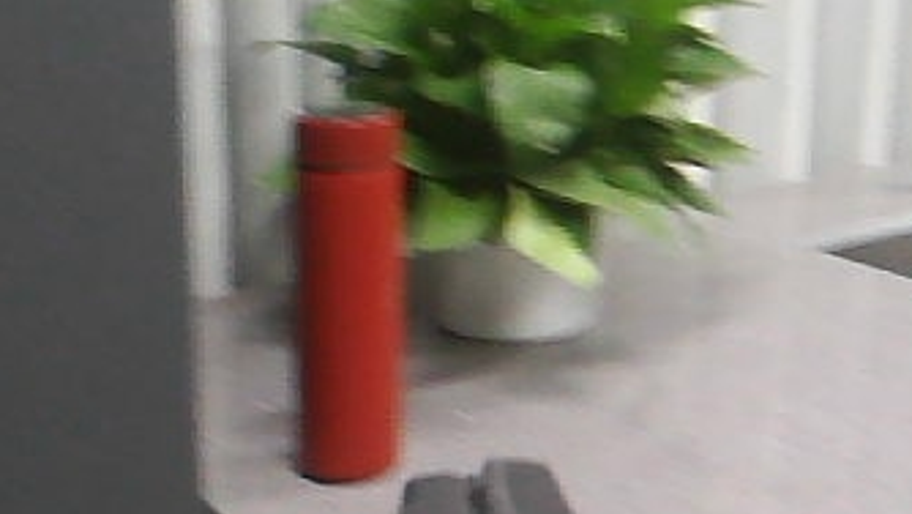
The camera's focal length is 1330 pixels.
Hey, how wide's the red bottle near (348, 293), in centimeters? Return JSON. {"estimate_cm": 6.7}
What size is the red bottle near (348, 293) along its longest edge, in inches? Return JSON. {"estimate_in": 8.9}
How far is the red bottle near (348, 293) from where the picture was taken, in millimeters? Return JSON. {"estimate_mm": 782}
